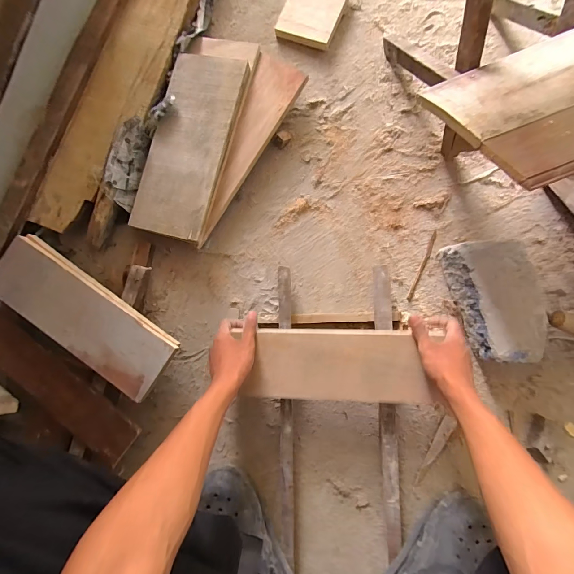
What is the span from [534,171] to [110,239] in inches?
26.53

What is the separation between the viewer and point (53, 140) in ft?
2.02

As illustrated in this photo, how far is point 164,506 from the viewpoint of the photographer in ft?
1.01

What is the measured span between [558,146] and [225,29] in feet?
2.13

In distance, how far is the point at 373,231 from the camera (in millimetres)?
611

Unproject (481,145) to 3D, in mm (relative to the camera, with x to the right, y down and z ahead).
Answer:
(231, -168, 380)

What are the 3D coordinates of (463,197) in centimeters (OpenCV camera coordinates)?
(33.0, -16.8, 59.8)

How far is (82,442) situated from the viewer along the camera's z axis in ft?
1.86

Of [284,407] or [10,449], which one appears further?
[284,407]

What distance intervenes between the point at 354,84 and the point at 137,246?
0.53 meters

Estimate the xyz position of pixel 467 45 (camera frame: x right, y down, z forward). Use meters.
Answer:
(0.257, -0.344, 0.456)

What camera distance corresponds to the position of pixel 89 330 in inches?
22.01

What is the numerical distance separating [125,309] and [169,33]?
53.1 centimetres

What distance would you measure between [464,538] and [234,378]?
1.448 feet

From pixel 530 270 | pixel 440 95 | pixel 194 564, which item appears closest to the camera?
pixel 194 564

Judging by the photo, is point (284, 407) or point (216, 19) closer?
point (284, 407)

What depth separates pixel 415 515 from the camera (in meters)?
0.57

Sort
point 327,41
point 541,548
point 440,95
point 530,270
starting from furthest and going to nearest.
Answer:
1. point 327,41
2. point 530,270
3. point 440,95
4. point 541,548

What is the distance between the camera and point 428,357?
0.47 metres

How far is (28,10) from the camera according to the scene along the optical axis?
2.084ft

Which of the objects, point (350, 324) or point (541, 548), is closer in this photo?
point (541, 548)

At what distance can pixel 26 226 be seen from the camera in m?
0.63

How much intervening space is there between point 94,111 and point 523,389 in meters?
0.95
